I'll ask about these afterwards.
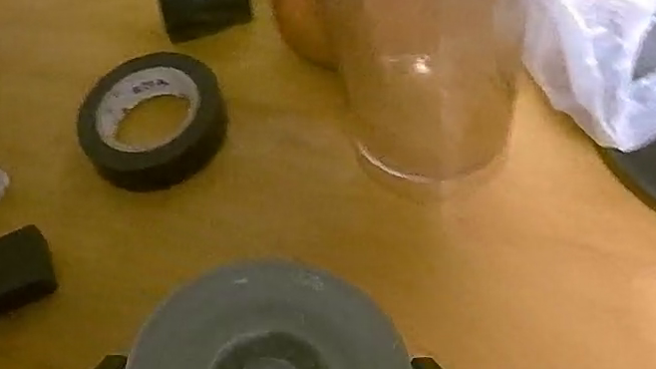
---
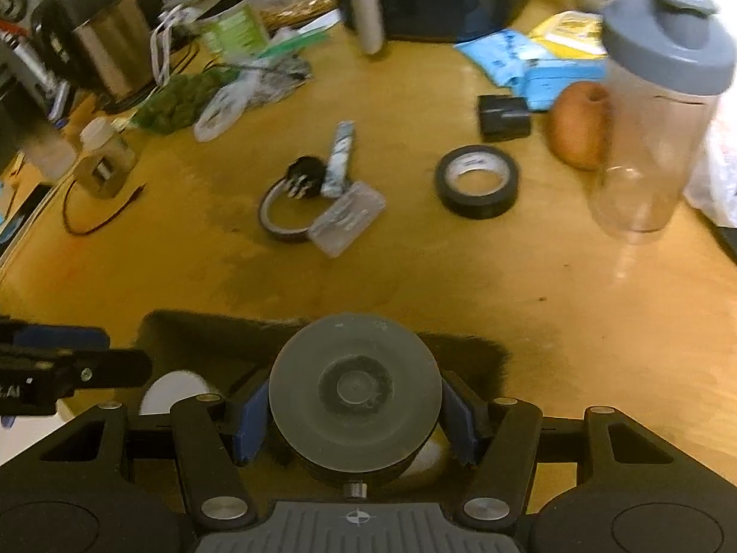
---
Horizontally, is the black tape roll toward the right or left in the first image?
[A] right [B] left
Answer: B
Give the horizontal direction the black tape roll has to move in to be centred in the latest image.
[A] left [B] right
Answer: A
